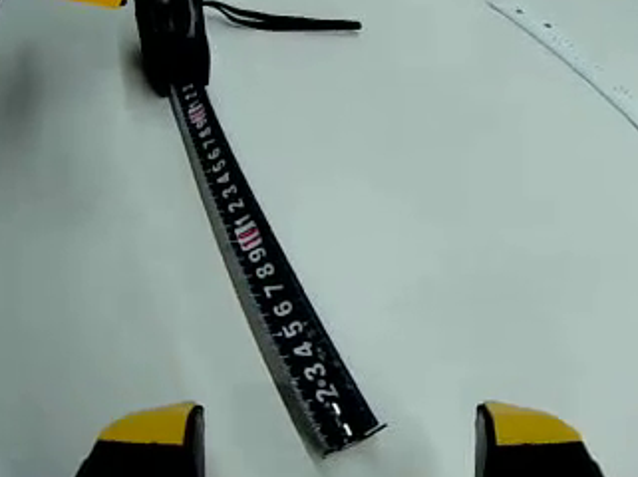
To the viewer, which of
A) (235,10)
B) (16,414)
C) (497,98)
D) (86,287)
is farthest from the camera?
(235,10)

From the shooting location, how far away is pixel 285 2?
1.147ft

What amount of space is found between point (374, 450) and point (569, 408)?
0.308ft

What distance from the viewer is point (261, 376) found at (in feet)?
0.55

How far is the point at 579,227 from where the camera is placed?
0.712 feet

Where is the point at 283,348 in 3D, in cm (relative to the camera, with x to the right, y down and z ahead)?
(-1.4, 4.3, 16.1)

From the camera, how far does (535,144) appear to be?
10.04 inches

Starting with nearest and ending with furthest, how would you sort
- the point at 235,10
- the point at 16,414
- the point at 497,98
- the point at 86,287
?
1. the point at 16,414
2. the point at 86,287
3. the point at 497,98
4. the point at 235,10

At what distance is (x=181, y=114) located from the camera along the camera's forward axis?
24.6 cm

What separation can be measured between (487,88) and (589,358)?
0.21m

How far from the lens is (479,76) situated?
11.59 inches

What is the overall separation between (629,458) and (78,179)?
1.105 feet

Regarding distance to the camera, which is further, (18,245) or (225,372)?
(18,245)

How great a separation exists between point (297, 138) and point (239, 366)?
139 millimetres

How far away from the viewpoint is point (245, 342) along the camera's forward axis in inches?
6.94

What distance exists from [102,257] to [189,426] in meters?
0.13

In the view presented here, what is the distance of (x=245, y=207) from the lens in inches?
7.86

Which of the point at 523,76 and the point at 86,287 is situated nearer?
the point at 86,287

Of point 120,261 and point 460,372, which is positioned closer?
point 460,372

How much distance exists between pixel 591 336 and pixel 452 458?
0.321ft

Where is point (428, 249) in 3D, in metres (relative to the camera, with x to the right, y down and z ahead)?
(0.055, 0.006, 0.206)

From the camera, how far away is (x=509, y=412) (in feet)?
0.30

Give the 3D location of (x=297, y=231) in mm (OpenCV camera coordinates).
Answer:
(-11, -3, 209)
